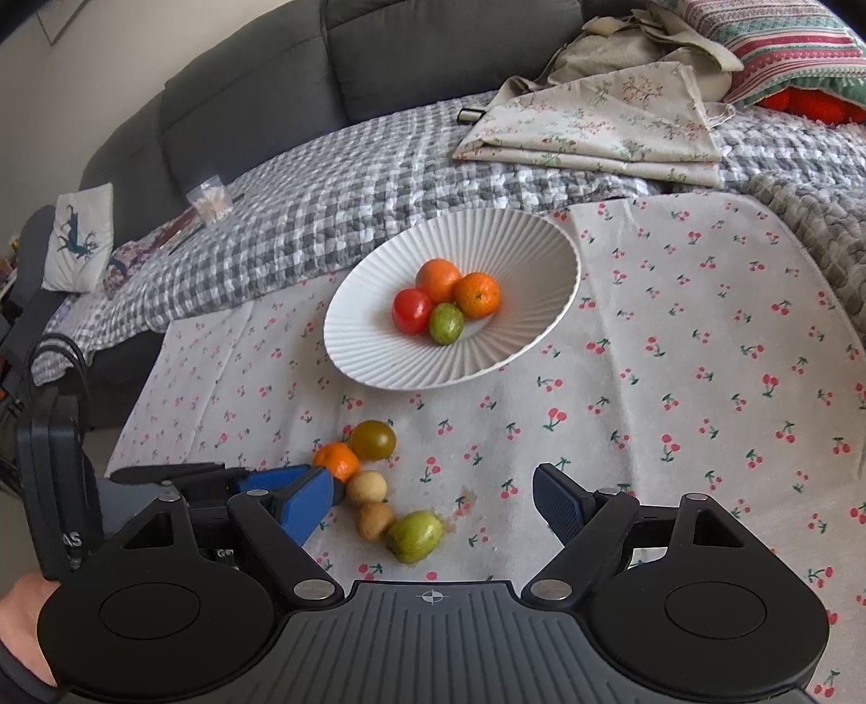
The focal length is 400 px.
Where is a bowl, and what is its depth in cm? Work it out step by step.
Pixel: (530, 304)
Edge pixels: (325, 348), (579, 249)
Span in the image = √((579 - 325)² + (348 - 249)²) = 273 px
Physical span ≈ 21.6 cm
Depth = focal length · physical span / span in the image = 400 · 21.6 / 273 = 31.6 cm
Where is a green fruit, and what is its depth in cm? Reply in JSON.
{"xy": [413, 535], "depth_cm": 21.5}
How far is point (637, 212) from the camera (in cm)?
32.7
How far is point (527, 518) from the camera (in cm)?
22.0
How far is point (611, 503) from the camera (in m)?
0.084
